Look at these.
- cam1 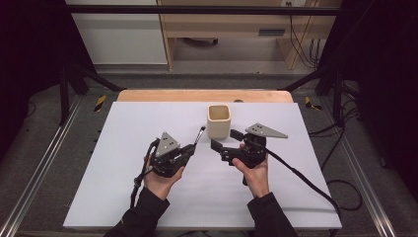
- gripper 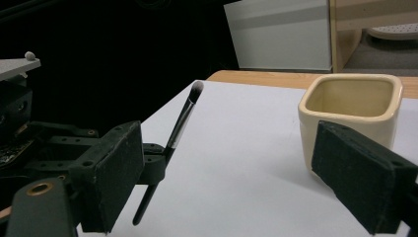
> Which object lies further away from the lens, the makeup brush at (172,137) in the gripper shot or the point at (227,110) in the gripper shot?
the point at (227,110) in the gripper shot
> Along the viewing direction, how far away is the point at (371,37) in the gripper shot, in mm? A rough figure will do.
1699 mm
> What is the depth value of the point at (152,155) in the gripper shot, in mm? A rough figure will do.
168 mm
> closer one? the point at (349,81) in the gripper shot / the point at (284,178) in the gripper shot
the point at (349,81) in the gripper shot
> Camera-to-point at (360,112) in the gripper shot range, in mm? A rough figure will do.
255 mm
